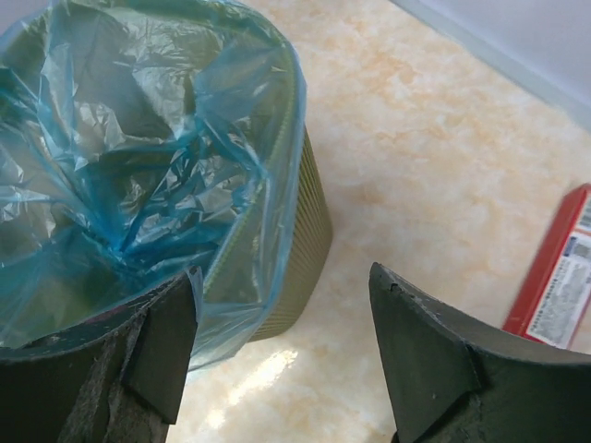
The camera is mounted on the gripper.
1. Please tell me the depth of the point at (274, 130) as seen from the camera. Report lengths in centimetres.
19.4
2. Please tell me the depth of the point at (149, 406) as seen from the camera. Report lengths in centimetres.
9.3
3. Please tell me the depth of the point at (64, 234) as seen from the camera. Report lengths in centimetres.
26.5
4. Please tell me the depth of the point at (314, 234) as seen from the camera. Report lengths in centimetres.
36.0
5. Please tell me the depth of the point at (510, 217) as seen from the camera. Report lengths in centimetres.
43.4
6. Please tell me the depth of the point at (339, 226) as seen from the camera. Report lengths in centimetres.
48.2
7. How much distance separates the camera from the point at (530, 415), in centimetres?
5.6
